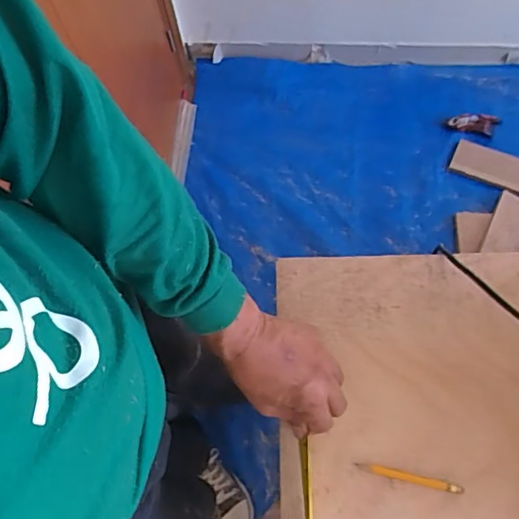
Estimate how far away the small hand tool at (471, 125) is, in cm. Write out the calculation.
Edge pixels: (444, 120), (493, 128)
Real size parallel to the image plane ≈ 13.8 cm
Apparent size = √((493 − 444)² + (128 − 120)²) = 50 px
Focal length ≈ 510 px
Depth = focal length × real size ÷ apparent size = 510 × 13.8 ÷ 50 = 140.8 cm
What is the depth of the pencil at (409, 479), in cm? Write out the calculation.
Edge pixels: (354, 464), (463, 490)
Real size parallel to the image plane ≈ 11.5 cm
Apparent size = √((463 − 354)² + (490 − 464)²) = 112 px
Depth = focal length × real size ÷ apparent size = 510 × 11.5 ÷ 112 = 52.4 cm
